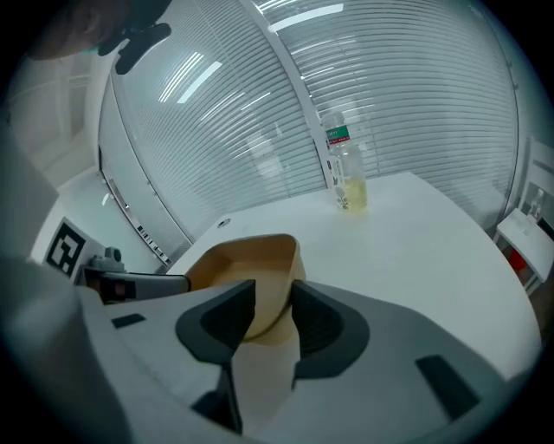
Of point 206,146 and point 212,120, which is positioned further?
point 206,146

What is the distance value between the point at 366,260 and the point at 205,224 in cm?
83.9

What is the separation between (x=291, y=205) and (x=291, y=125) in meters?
0.259

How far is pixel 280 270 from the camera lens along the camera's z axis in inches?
6.13

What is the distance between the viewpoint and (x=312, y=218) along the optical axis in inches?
12.28

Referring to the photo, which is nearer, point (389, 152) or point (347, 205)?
point (347, 205)

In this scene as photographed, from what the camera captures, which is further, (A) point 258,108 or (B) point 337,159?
(A) point 258,108

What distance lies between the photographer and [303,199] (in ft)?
1.351

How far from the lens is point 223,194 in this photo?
1.967 ft

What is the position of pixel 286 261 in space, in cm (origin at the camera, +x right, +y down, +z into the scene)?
(1.2, 5.3, 16.1)

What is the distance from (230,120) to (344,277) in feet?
1.865

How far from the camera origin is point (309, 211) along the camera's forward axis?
0.344 meters

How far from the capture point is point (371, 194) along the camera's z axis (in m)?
0.291

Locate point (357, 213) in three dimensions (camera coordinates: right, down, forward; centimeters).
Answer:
(17.3, -1.3, 25.9)

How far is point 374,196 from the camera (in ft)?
0.918

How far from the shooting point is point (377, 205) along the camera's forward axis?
0.250 metres

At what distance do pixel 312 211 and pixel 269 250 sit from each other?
209 mm

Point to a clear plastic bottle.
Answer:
[346,173]
